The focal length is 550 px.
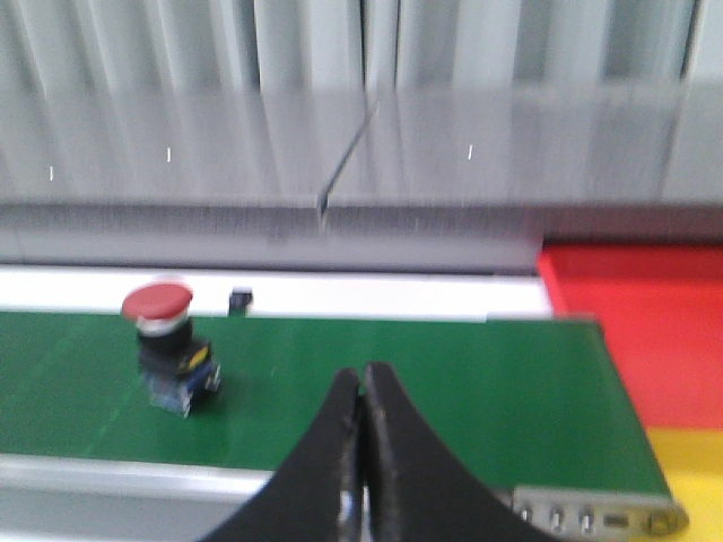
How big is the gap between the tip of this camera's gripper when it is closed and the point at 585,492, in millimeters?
206

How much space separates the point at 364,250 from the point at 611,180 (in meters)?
0.263

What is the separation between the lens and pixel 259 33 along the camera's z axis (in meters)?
1.101

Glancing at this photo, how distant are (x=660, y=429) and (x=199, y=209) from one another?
0.450 meters

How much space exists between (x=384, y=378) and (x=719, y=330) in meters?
0.498

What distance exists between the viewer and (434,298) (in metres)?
0.559

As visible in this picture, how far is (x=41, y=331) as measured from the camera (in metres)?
0.418

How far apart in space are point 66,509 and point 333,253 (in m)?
0.351

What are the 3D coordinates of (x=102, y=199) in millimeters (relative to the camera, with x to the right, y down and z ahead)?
(-270, -62, 592)

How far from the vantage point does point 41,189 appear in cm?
62.6

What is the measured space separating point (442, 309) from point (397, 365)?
187 millimetres

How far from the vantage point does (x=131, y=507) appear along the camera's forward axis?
1.034 ft

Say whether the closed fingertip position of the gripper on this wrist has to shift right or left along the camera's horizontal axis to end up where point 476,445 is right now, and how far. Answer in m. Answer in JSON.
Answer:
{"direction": "right", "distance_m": 0.061}

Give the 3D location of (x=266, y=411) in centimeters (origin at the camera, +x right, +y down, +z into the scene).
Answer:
(-5.5, 9.1, 33.2)

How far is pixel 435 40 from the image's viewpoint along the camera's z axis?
108.6cm

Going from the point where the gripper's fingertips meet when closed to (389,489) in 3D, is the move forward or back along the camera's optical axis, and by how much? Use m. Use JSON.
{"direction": "back", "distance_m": 0.045}

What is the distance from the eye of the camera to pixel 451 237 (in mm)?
568

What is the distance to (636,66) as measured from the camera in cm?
106.5

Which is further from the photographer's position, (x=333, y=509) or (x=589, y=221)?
(x=589, y=221)

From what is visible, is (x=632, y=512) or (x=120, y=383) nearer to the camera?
(x=632, y=512)

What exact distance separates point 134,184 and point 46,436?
14.20 inches

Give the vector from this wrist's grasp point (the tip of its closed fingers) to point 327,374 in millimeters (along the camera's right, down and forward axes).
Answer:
(-23, 43, 242)

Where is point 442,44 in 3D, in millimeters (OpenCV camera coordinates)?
(164, -417, 1091)

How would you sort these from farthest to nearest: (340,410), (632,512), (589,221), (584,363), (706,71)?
1. (706,71)
2. (589,221)
3. (584,363)
4. (632,512)
5. (340,410)

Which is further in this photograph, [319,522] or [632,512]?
[632,512]

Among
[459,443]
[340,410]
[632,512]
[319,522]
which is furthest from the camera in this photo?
[459,443]

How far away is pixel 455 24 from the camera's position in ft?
3.508
